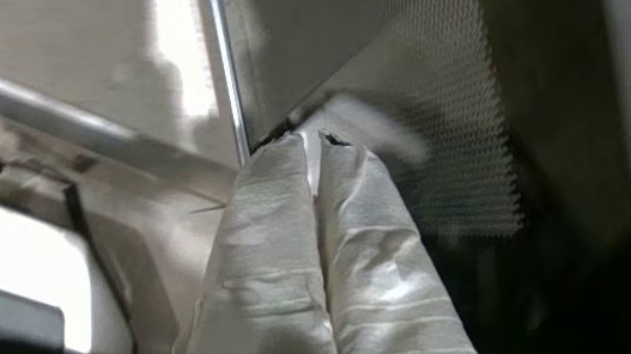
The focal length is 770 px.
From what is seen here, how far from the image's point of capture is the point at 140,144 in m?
0.354

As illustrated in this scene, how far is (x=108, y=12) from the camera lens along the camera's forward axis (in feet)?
1.162

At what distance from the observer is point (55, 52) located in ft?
1.137

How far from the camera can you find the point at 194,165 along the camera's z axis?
363 millimetres

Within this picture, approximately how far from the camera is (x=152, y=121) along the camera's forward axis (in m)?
0.356
